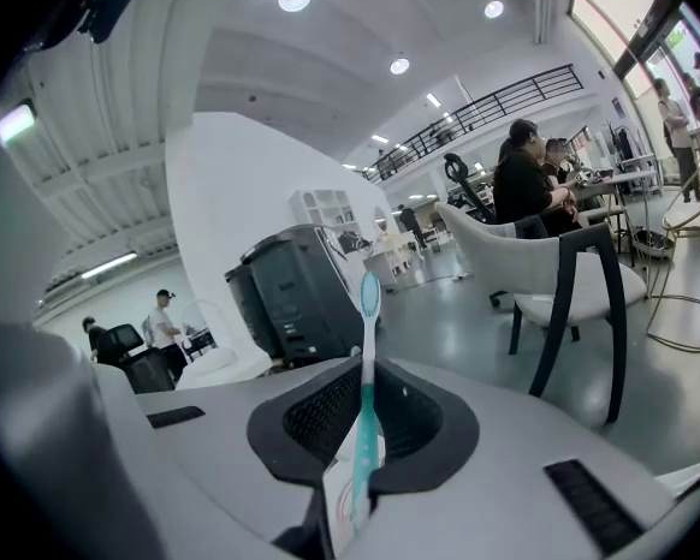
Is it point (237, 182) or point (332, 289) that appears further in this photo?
point (237, 182)

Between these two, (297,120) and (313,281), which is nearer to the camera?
(313,281)

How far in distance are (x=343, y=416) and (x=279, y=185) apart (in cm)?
288.1

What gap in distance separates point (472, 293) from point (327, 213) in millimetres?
2271

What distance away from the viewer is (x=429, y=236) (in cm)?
505.1

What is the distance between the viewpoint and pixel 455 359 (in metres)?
0.85

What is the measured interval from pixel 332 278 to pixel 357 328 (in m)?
0.41

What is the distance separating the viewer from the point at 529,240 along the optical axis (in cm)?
24.6

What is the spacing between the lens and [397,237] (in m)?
3.56

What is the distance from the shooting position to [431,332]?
1.22 metres

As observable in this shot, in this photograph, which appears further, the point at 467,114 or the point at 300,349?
the point at 467,114

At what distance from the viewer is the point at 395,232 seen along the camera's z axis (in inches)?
162.30

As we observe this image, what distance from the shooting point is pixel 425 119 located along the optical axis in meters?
3.94

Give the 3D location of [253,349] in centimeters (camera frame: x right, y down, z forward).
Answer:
(-47.2, 33.6, 81.7)

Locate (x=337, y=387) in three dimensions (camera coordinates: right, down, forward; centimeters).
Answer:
(-0.7, 5.4, 8.5)

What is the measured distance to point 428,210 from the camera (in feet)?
16.79

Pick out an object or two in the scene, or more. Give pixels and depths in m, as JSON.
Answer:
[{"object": "teal toothbrush", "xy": [366, 427], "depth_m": 0.098}]

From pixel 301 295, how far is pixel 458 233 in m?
0.94
